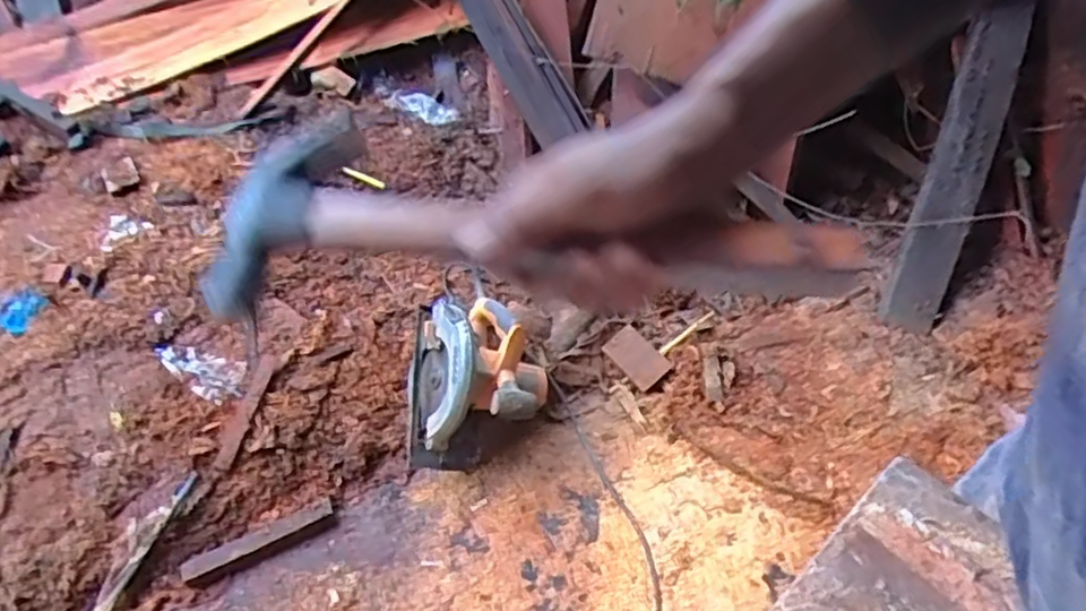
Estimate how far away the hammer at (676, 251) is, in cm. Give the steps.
Opposite edges: (201, 280), (865, 255)
Actual size across the line of sight ≈ 32.7 cm
Size in the image = √((865 - 201)² + (280 - 255)²) = 664 px
Focal length ≈ 720 px
Distance = focal length × actual size / size in the image = 720 × 32.7 / 664 = 35.5 cm
